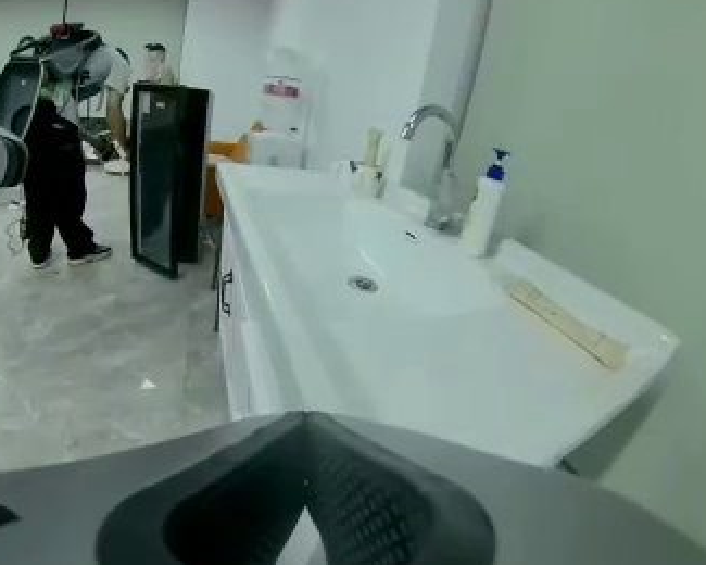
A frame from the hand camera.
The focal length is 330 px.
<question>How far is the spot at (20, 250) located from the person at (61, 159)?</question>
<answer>0.72m</answer>
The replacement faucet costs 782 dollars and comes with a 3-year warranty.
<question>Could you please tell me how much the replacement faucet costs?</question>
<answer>The replacement faucet costs 782 dollars.</answer>
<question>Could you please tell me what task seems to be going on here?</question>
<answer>The gripper seems to be approaching a washbasin, perhaps to pick up or tidy the items on it.</answer>
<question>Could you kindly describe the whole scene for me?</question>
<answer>A gripper is in front of a white washbasin that has a curved metal faucet, a pump bottle and a long tan packet on it. To the left, a tall black cabinet with a glass-like door stands on a grey floor. People can be seen in the background on the left, one of them bending over.</answer>
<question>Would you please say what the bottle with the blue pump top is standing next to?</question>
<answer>The curved metal faucet</answer>
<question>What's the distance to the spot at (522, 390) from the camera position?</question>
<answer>0.31m</answer>
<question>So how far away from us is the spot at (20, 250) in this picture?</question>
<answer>1.44m</answer>
